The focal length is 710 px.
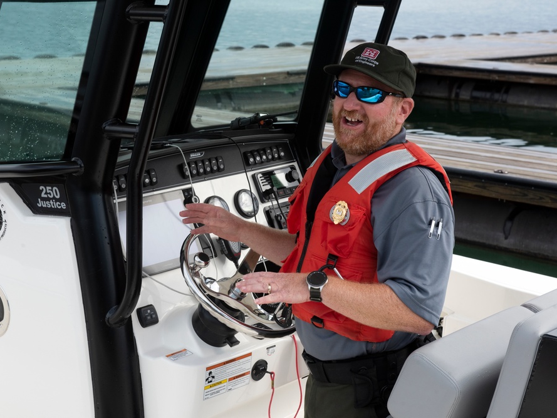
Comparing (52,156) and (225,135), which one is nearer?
(52,156)

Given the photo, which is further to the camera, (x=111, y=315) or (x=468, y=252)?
(x=468, y=252)

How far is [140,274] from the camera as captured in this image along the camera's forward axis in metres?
1.90

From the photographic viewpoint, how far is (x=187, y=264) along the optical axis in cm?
205

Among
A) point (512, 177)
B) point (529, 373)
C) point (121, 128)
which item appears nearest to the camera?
point (529, 373)

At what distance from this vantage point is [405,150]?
176cm

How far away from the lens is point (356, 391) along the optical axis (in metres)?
1.80

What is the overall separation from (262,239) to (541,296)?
32.1 inches

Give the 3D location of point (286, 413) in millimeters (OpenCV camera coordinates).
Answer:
(28, 750, 2588)

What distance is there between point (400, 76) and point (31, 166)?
3.39 ft

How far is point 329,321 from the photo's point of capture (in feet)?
5.80

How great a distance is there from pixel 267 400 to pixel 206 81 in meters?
1.32

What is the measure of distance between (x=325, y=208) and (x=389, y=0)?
1332 mm

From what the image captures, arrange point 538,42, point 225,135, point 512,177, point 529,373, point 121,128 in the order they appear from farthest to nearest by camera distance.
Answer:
point 538,42
point 512,177
point 225,135
point 121,128
point 529,373

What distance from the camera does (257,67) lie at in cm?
312

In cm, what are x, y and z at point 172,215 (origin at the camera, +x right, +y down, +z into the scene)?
(-37, 2, 247)

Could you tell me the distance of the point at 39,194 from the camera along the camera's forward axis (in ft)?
6.86

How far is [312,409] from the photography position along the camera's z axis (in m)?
1.92

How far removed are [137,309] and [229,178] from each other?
716 millimetres

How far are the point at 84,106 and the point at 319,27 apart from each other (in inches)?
52.2

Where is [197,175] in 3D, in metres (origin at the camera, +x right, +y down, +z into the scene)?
(-0.30, -0.12, 2.59)

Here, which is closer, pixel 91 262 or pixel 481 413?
pixel 481 413

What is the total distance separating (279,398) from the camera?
8.35 ft
